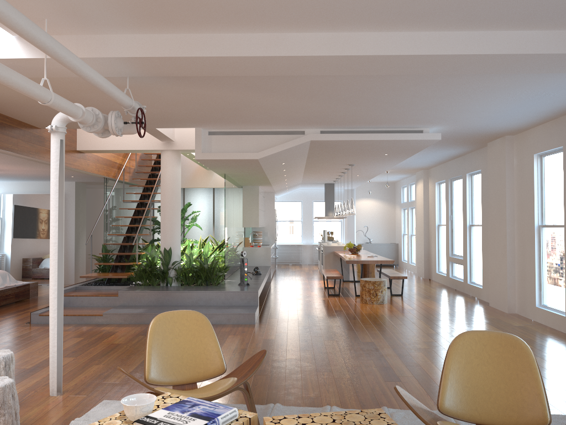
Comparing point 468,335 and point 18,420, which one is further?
point 18,420

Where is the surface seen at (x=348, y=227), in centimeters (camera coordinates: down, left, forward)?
(51, -222, 1658)

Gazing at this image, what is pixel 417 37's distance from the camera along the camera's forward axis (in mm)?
3663

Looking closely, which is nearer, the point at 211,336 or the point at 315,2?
the point at 315,2

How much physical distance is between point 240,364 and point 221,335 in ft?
4.29

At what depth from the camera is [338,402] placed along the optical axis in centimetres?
376

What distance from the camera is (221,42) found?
12.1 ft

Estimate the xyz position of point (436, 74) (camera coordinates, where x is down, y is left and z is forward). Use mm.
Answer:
(-1240, -1385, 4426)

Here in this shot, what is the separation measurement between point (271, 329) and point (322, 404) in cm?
268

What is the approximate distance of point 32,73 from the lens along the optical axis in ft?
13.5

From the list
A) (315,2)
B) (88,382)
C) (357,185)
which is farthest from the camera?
(357,185)

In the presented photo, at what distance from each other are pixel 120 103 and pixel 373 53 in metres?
2.10

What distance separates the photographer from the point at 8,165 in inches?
322

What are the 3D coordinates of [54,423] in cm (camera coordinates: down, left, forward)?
(145, 157, 338)

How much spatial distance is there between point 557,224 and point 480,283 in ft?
9.27

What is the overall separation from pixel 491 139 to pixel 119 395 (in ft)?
21.8

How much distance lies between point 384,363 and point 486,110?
3211mm

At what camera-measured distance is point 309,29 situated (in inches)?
142

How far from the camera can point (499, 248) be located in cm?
774

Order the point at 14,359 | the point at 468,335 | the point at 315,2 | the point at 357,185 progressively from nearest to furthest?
the point at 468,335, the point at 315,2, the point at 14,359, the point at 357,185

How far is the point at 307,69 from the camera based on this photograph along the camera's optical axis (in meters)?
4.00

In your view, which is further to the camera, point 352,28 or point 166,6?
point 352,28

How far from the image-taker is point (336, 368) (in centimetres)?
462
